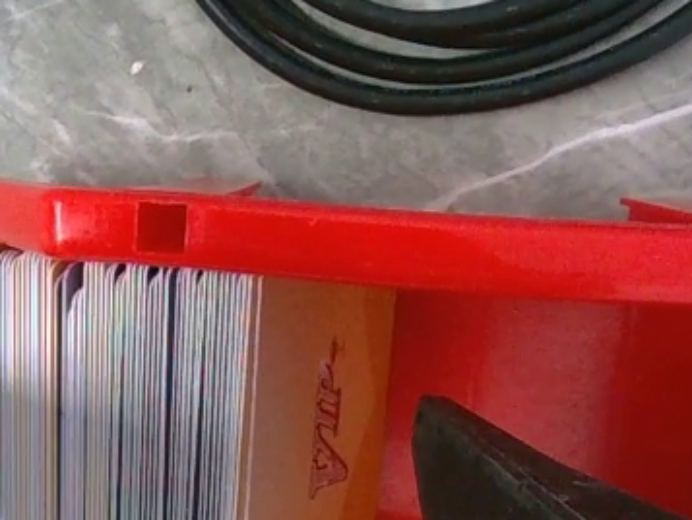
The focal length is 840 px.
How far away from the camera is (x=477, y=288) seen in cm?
11.7

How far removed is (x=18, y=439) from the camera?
14.3 centimetres

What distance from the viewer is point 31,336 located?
0.142 m

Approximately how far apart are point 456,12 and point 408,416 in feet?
0.290

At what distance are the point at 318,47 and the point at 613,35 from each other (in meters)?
0.061

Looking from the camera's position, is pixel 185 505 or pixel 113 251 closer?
pixel 113 251

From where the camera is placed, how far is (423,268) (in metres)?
0.116

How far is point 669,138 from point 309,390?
95 mm

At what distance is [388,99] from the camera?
0.186 meters

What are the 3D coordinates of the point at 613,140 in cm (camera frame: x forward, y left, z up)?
(19.3, -5.5, 2.5)

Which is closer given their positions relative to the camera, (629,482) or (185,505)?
(185,505)

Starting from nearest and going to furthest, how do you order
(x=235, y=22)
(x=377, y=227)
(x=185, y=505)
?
1. (x=377, y=227)
2. (x=185, y=505)
3. (x=235, y=22)

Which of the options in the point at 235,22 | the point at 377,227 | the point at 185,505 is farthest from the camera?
the point at 235,22

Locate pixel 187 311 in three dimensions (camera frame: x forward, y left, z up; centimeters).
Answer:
(14.1, 2.7, -0.9)

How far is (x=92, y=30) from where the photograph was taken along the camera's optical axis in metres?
0.187

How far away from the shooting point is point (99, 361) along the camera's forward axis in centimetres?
14.2

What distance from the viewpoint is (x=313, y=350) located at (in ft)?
0.526

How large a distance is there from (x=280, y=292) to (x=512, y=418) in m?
0.079

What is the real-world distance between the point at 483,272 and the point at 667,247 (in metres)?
0.023

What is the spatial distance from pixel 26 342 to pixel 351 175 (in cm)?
8.3

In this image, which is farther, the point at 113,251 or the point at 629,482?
the point at 629,482

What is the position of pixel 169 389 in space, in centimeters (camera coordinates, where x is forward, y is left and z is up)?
(14.2, 3.1, -2.2)

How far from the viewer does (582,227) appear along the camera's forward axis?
0.382ft
